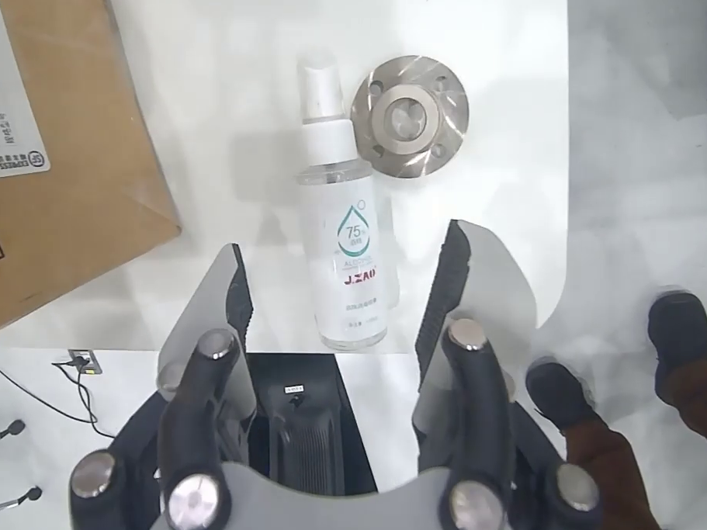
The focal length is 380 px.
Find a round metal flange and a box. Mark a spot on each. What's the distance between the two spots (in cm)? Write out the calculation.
Round metal flange: pixel (410, 105), depth ≈ 17.1 cm
Box: pixel (38, 236), depth ≈ 15.4 cm
Gap across the image ≈ 17.1 cm
Depth gap = 17.1 - 15.4 = 1.7 cm
Straight-line distance = √(gap across the image² + depth gap²) = √(17.1² + 1.7²) = 17.2 cm
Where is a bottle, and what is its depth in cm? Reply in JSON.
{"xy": [338, 219], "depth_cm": 15.9}
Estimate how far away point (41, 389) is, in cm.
139.7
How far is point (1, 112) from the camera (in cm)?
14.6
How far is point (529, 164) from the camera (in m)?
0.17
